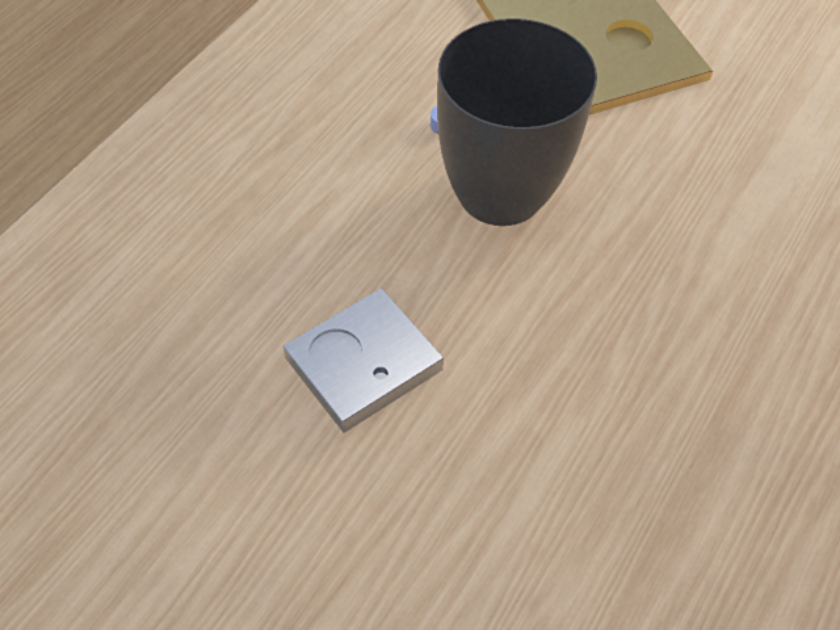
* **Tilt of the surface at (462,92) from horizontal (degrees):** 84
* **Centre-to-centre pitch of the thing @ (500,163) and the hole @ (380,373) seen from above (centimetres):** 16.6
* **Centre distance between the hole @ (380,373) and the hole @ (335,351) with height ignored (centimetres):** 3.0
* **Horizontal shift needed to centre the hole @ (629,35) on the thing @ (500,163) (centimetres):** 17.6
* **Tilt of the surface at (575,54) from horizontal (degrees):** 90
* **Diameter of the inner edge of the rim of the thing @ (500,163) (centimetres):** 8.9
